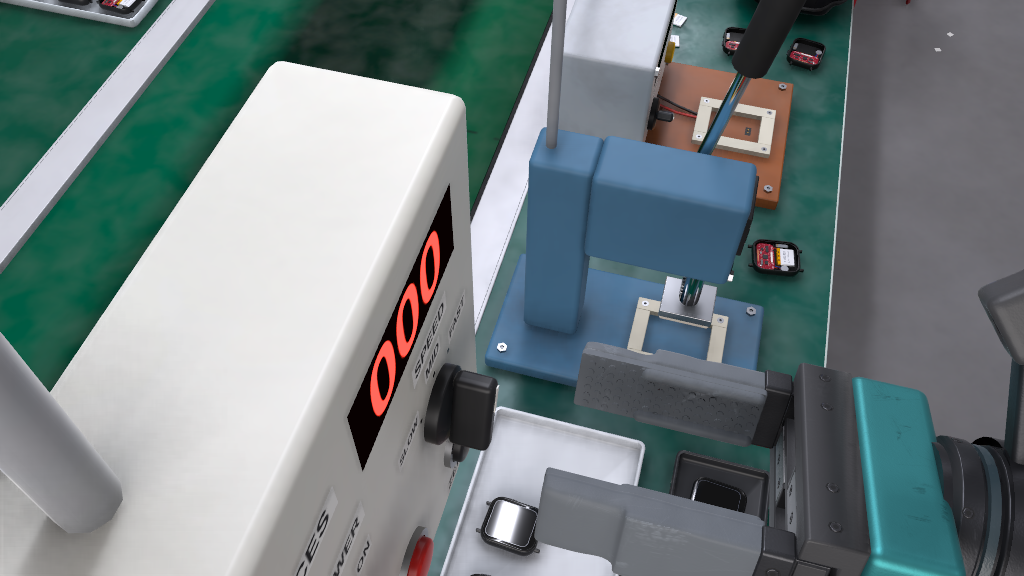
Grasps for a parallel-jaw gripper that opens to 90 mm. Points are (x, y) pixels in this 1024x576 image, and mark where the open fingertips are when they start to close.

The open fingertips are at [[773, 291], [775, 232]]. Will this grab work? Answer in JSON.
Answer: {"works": true}

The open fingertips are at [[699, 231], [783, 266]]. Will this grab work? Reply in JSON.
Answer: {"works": false, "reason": "finger_hits_object"}

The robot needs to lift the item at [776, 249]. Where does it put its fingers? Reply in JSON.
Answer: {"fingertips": [[775, 237], [775, 286]]}

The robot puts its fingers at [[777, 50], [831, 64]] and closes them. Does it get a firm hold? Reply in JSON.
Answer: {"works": true}

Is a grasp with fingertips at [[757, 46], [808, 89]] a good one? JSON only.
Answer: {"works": false, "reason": "slips"}

